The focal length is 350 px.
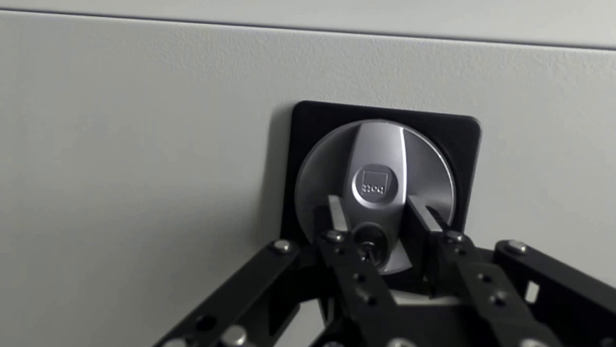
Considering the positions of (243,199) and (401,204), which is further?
(243,199)

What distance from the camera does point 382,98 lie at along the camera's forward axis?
167 millimetres

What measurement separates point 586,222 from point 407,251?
8.2cm

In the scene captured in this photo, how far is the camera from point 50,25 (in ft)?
0.629

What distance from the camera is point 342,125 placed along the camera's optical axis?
166 millimetres

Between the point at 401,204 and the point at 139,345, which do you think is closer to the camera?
the point at 401,204

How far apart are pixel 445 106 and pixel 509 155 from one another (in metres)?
0.036

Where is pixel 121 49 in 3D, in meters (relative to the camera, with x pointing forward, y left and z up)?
(0.186, 0.098, 0.066)

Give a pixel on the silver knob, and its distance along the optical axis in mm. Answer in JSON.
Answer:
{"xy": [375, 181], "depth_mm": 161}

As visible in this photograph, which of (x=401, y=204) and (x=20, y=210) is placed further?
(x=20, y=210)

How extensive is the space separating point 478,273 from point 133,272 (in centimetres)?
18.1

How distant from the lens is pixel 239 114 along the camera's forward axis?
0.587 ft

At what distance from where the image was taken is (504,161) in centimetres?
16.2

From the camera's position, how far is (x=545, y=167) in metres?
0.159

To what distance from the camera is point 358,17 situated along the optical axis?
186 mm

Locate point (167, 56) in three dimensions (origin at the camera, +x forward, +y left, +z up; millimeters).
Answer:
(182, 73, 60)

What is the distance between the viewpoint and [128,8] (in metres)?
0.207

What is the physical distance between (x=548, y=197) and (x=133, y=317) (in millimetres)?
226
